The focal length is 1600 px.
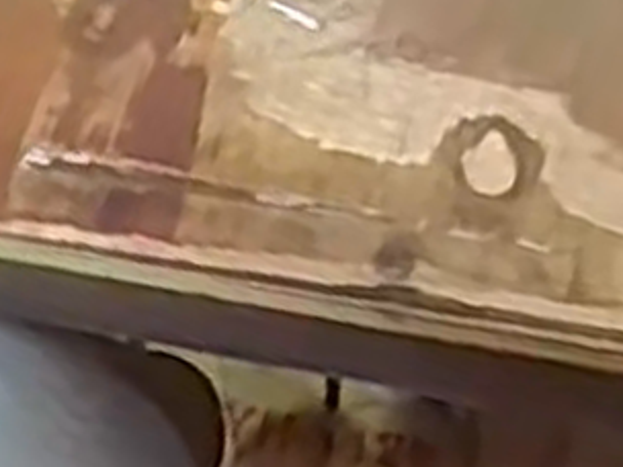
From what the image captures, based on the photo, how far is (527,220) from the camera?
386 mm

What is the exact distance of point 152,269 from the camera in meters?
0.388

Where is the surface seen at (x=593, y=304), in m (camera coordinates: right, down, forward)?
(0.066, 0.016, 0.373)

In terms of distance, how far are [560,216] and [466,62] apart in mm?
50

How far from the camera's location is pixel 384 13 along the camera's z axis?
1.370 ft

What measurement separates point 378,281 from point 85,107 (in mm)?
88

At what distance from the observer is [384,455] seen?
110.0 cm

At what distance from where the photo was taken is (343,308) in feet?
1.267

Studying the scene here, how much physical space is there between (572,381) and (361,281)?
739mm

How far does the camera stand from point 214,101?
1.323 ft

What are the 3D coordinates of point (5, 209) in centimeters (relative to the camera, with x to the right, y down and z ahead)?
(-7.4, -0.6, 38.6)

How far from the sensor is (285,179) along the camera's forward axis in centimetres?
39.2

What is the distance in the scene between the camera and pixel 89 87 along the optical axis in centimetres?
40.6

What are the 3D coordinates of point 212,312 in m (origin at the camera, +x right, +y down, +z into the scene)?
(-0.025, 0.020, 0.406)

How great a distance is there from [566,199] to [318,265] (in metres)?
0.063

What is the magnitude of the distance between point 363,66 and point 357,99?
1.1 cm

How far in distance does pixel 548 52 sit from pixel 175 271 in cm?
11.2

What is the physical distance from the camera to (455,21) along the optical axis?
416 mm
